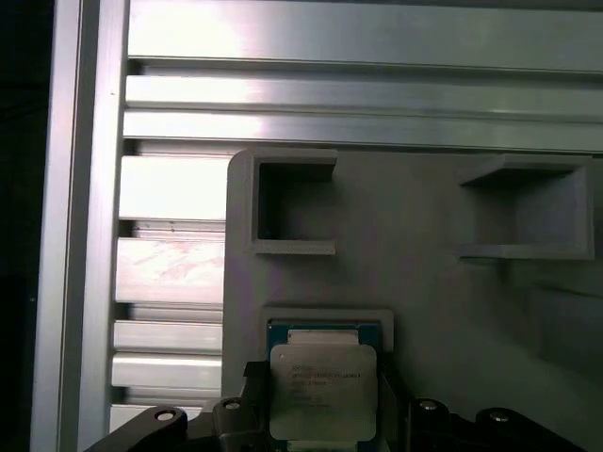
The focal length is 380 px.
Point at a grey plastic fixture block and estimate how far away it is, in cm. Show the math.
Pixel: (530, 201)
Edges: (472, 205), (592, 208)
Apparent span = sqrt((592 - 472)**2 + (208 - 205)**2) = 120 px
Physical span ~ 4.7 cm
Distance from the camera = focal length * physical span / apparent span = 380 * 4.7 / 120 = 14.9 cm
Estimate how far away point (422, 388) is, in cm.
17.0
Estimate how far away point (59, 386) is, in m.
0.18
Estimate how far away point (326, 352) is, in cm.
14.8
